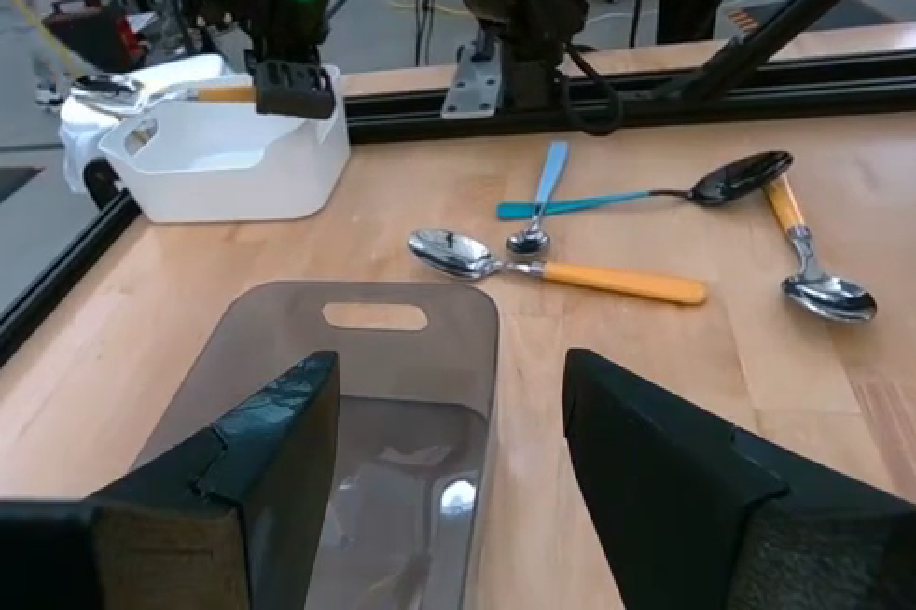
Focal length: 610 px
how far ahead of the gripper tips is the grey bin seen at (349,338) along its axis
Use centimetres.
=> About 20.1 cm, forward only.
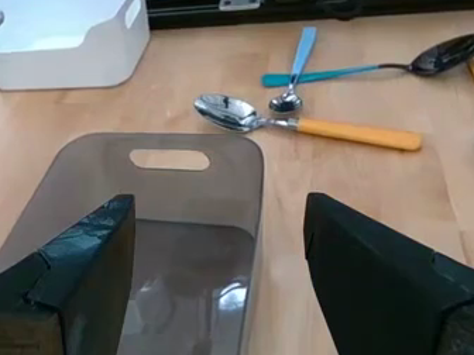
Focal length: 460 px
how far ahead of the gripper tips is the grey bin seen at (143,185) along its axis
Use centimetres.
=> About 20.7 cm, forward only.
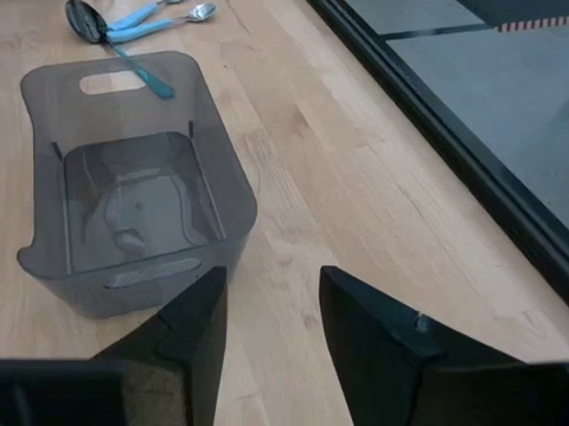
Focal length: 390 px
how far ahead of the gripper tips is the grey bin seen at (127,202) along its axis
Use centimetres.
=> About 21.6 cm, forward only.
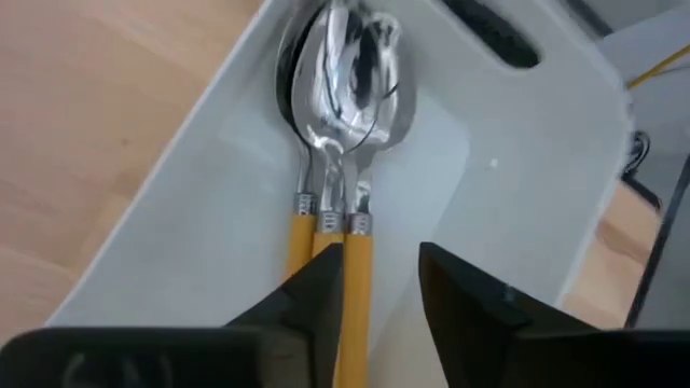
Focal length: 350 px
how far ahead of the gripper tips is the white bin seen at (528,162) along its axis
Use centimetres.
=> About 5.7 cm, forward only.
